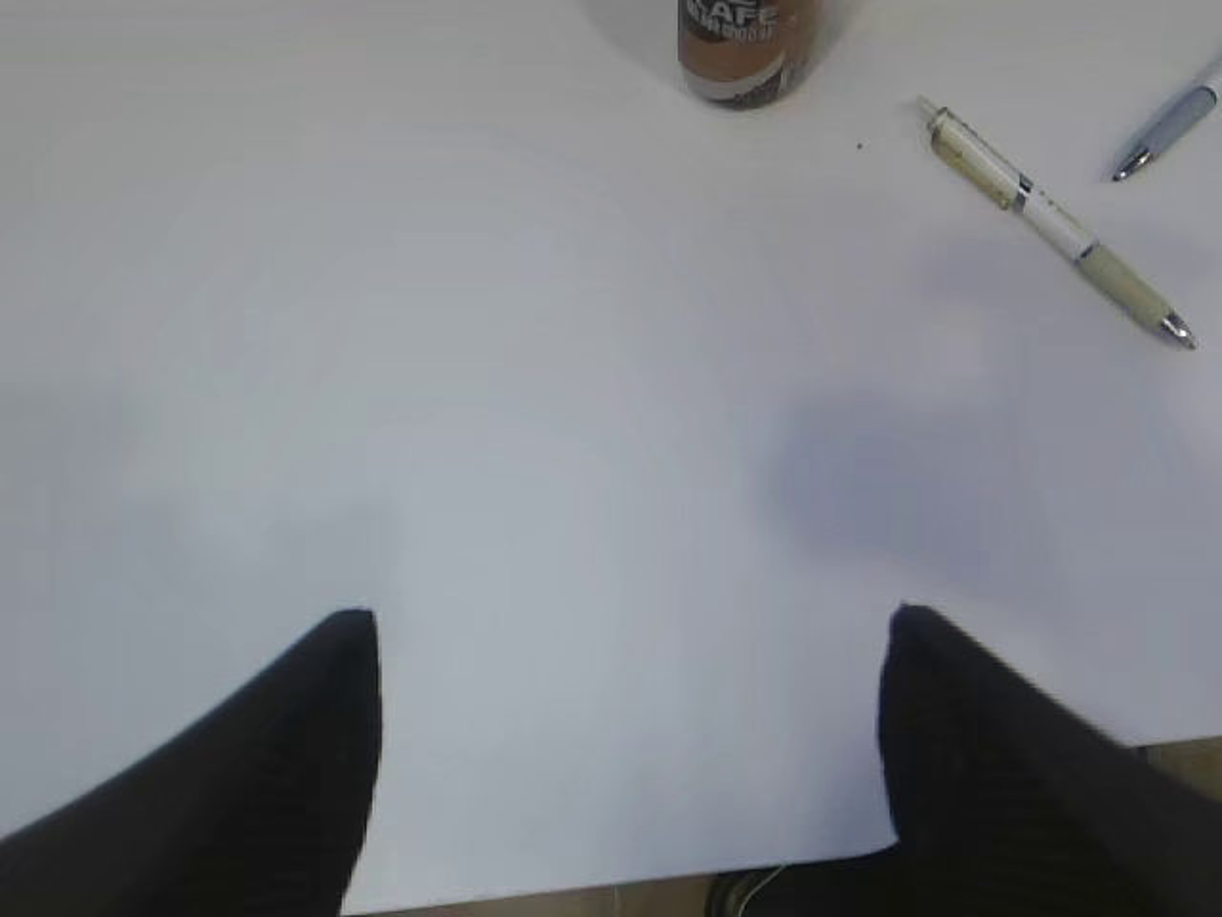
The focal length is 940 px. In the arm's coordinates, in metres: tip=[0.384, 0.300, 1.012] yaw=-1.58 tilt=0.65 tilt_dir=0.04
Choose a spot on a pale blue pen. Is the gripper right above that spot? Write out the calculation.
Pale blue pen: at (1198, 100)
Where the gripper would land: (642, 693)
Offset right in the image ≈ 0.231 m
Offset up in the image ≈ 0.239 m
Image right, in the arm's axes = (cos(yaw), sin(yaw)) = (cos(-1.58), sin(-1.58)) = (-0.009, -1.000)
Image up, in the arm's axes = (-sin(yaw), cos(yaw)) = (1.000, -0.009)
Move = offset right · image right + offset up · image up = 0.231 · (-0.009, -1.000) + 0.239 · (1.000, -0.009) = (0.237, -0.233) m
Target = tip + move = (0.384, 0.300) + (0.237, -0.233) = (0.621, 0.067) m
Distance to move = √(0.237² + (-0.233)²) = 0.332 m
Lined up (within 0.02 m)? 0.332 ≥ 0.02, so no
